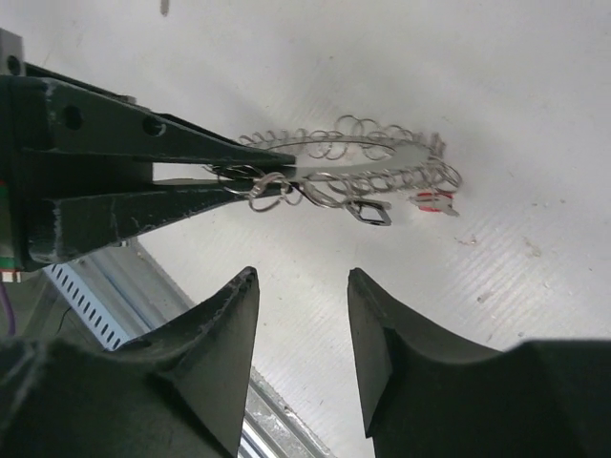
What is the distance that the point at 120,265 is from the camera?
39.7cm

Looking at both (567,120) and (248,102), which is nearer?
(567,120)

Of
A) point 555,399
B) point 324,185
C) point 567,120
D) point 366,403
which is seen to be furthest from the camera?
point 567,120

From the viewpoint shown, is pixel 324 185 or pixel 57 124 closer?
pixel 57 124

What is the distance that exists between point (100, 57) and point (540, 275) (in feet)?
1.489

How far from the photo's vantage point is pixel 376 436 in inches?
3.71

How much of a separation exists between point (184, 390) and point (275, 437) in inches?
13.00

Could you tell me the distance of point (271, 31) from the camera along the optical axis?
12.49 inches

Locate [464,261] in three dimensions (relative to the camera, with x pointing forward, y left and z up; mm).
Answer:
(276, -118, -23)

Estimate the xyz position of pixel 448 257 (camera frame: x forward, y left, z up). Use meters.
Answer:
(0.280, -0.107, -0.019)

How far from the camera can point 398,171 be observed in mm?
186

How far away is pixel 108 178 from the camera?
0.497ft

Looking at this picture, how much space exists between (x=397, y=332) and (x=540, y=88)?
0.251 metres

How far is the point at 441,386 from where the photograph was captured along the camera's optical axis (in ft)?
0.164

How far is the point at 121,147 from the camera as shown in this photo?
0.436ft

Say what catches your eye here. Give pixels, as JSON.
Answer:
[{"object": "keyring", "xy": [368, 153]}, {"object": "black-headed key", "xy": [372, 214]}, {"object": "red-headed key", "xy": [431, 201]}]

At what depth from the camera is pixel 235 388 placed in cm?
10.3

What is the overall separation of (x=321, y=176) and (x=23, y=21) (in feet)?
1.506
